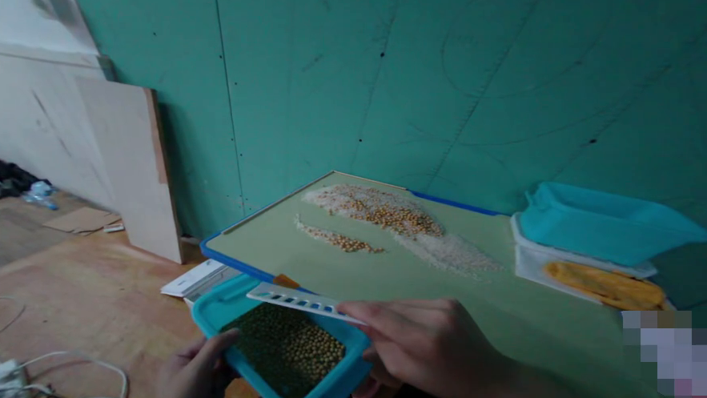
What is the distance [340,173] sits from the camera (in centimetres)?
67.8

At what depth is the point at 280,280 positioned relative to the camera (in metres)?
0.307

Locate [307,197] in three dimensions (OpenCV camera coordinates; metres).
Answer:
(-0.099, -0.004, 0.525)

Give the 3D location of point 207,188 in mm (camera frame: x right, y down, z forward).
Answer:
(-610, -60, 988)

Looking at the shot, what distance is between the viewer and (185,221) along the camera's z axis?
1.248m

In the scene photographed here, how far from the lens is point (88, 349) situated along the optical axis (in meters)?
0.714

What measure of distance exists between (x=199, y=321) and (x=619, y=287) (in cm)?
58.8

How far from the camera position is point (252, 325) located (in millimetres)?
331

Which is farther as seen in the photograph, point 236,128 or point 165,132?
point 165,132

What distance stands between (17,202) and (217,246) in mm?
2461

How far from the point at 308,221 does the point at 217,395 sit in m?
0.313

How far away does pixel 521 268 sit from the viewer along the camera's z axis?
41.1 cm

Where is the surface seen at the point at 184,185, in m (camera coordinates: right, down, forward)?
(-0.761, -0.079, 1.054)

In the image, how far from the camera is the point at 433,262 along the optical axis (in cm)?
39.1

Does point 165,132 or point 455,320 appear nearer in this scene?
point 455,320

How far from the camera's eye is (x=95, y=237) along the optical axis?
1.227 meters

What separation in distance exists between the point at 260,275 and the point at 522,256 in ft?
1.407

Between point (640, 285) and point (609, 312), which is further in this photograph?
point (640, 285)

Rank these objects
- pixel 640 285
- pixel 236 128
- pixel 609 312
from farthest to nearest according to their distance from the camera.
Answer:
pixel 236 128 → pixel 640 285 → pixel 609 312

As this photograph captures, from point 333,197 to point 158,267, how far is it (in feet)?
3.754

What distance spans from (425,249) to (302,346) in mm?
266

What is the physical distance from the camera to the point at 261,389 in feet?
0.652

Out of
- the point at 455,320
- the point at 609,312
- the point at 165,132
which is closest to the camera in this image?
the point at 455,320
